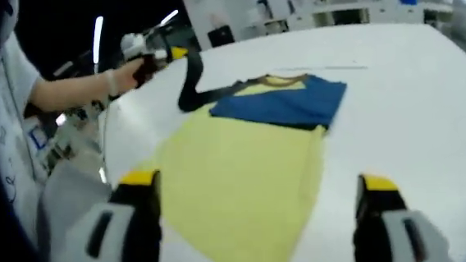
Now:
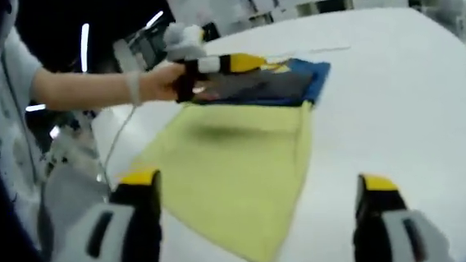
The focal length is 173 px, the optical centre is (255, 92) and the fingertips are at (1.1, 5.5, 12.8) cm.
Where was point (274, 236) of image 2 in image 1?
[279, 261]
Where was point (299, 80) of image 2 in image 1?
[314, 100]
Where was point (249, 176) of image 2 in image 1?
[255, 199]
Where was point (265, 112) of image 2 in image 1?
[276, 132]
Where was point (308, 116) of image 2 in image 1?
[320, 141]
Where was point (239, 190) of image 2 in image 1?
[243, 212]
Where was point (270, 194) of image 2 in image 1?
[275, 219]
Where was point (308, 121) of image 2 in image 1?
[320, 147]
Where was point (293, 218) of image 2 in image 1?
[298, 244]
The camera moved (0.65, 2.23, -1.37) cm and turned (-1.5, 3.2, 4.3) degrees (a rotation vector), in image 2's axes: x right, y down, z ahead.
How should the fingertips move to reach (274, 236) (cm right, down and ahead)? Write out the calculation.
Same point in image 1: (279, 261)
Lens distortion: too large to triangulate
Depth ≈ 13.1 cm
Right of the camera ≈ 2.0 cm
Down from the camera ≈ 14.8 cm
Offset = (right, down, depth) - fingertips = (2.0, 14.8, 13.1) - (1.1, 5.5, 12.8) = (0.9, 9.3, 0.3) cm
Between the fingers? no
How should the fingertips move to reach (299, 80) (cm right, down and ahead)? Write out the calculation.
Same point in image 1: (314, 100)
Lens distortion: small
Corrected for the turn = (314, 100) rotated by (1.5, -3.2, -4.3) degrees = (304, 91)
Parallax in y = 91 - 80 = 11 px
Pixels from centre = 91 - 92 = -1 px
Depth = (focal length × move down - pixels from centre × move ahead) / parallax = (173 × 2.23 - (-1) × (-1.37)) / 11 = (385.79 - 1.37) / 11 = 384.42 / 11 = 34.9 cm
Right of the camera ≈ 9.3 cm
Down from the camera ≈ -2.4 cm
Offset = (right, down, depth) - fingertips = (9.3, -2.4, 34.9) - (1.1, 5.5, 12.8) = (8.2, -7.9, 22.1) cm
Between the fingers? no
